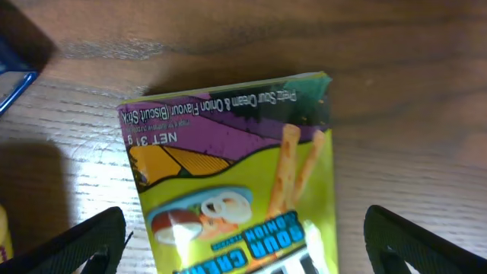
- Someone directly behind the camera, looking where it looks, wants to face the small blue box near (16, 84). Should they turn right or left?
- Left.
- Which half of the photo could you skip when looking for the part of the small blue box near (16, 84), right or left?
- Right.
